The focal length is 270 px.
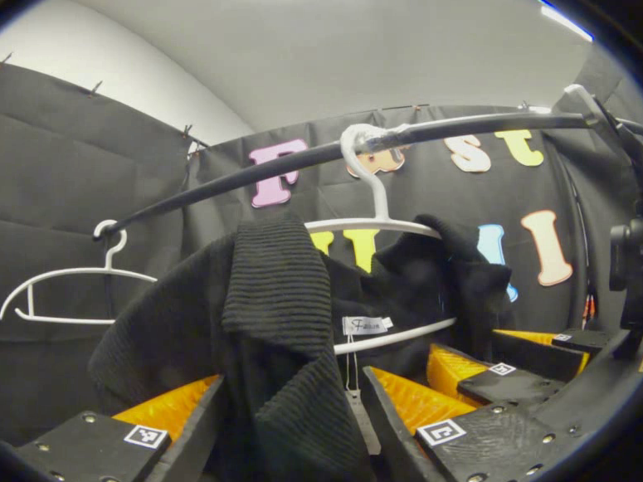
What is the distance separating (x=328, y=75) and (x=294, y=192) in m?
1.941

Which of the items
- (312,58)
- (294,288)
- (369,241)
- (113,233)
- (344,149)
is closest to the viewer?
(294,288)

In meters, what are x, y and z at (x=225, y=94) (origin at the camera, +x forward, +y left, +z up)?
(2.315, 0.983, 1.803)

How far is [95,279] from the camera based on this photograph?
0.662m

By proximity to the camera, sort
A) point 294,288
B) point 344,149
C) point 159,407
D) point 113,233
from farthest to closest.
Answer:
point 113,233
point 344,149
point 294,288
point 159,407

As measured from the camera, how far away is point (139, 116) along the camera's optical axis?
1024 millimetres

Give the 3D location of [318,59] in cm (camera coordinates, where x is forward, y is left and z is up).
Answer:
(194.3, -3.4, 193.9)

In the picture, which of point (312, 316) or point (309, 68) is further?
point (309, 68)

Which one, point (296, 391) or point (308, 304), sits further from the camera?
point (308, 304)

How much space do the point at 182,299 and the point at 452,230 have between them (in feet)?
0.694

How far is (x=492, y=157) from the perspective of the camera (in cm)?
94.9

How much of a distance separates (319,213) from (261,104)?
2254 mm

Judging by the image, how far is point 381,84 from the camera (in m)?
2.226

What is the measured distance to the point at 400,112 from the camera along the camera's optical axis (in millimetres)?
1137

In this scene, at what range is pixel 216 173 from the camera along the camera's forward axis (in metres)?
1.239

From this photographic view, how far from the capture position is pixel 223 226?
112.4 centimetres

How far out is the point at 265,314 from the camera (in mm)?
98

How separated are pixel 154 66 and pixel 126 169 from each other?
154.5 cm

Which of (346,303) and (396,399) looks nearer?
(396,399)

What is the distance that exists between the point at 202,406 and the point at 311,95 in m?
2.982

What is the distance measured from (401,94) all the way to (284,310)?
9.861ft

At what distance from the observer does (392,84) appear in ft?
7.244

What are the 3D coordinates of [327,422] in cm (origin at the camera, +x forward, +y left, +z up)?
(7.6, -0.5, -7.6)
